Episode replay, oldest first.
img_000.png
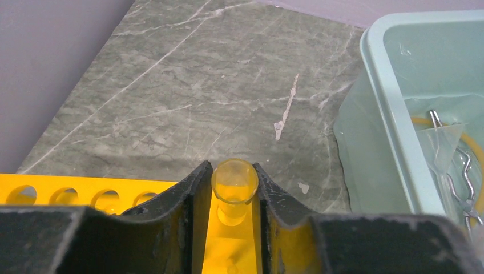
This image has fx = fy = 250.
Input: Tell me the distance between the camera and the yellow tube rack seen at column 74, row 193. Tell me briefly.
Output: I'd estimate 19.2 cm.
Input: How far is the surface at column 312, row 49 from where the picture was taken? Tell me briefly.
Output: Roughly 35.8 cm.
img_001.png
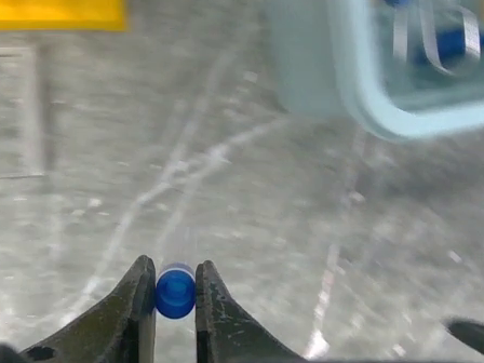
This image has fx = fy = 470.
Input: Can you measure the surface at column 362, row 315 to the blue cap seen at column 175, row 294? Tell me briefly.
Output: Straight line: 30.1 cm.
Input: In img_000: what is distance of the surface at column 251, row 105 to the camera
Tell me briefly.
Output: 32.1 cm from the camera.
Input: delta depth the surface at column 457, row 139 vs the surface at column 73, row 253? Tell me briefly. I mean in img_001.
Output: Roughly 10.3 cm.
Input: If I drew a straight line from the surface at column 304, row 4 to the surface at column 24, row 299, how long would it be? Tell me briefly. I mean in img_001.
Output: The distance is about 25.9 cm.
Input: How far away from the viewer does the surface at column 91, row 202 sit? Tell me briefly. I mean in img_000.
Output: I'd estimate 18.4 cm.
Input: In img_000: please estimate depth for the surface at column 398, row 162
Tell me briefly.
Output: Estimated at 15.1 cm.
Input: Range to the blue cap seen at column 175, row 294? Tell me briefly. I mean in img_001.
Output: Depth: 12.7 cm.
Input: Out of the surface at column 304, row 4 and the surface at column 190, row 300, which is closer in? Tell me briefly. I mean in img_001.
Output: The surface at column 190, row 300 sits closer.
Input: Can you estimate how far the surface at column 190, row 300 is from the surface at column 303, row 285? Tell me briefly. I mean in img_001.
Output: ~25.6 cm
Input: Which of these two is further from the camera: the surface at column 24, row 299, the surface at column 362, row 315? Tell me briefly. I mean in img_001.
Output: That's the surface at column 362, row 315.
